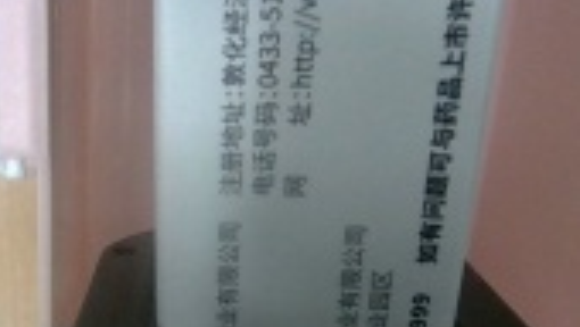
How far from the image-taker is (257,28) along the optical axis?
0.065m

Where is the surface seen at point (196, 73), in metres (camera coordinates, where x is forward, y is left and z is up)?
(0.066, 0.008, 0.008)

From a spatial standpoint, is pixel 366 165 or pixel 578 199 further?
pixel 578 199

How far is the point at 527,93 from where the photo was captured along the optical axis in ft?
0.905

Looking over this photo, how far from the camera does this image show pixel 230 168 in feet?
0.224

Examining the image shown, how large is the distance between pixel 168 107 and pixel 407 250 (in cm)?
2.6

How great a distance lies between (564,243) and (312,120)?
0.659ft

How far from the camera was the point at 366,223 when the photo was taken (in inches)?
2.79

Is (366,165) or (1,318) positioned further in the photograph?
(1,318)

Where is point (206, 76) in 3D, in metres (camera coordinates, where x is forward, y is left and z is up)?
(0.066, 0.007, 0.007)

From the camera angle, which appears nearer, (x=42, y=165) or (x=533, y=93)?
(x=42, y=165)

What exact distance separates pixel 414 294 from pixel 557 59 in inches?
8.25

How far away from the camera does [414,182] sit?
70 mm

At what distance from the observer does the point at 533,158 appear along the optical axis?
269mm

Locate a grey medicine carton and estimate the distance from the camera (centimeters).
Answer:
[315,73], 6.7 centimeters

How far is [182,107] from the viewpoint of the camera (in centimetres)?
6.6

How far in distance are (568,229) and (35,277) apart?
0.189 m

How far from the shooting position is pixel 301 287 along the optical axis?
7.2cm
